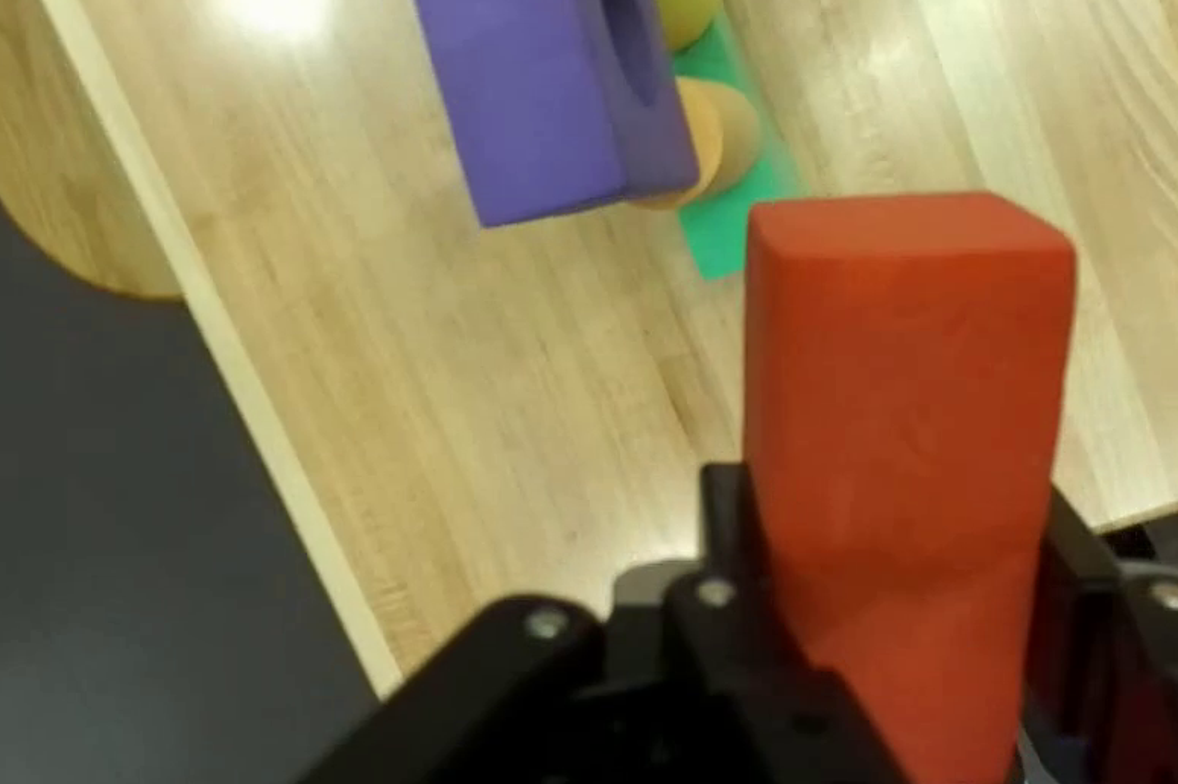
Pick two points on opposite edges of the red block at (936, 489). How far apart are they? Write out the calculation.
Actual size ≈ 3.6 cm
Edge pixels: (754, 488), (1049, 490)
Size in the image = √((1049 - 754)² + (490 - 488)²) = 295 px
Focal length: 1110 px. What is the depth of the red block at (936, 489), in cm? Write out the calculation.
Depth = focal length · actual size / size in the image = 1110 · 3.6 / 295 = 13.5 cm
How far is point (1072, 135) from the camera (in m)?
0.43
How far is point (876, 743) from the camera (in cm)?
9.3
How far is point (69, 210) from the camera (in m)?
0.92
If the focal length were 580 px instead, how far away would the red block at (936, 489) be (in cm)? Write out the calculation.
Depth = focal length · actual size / size in the image = 580 · 3.6 / 295 = 7.1 cm
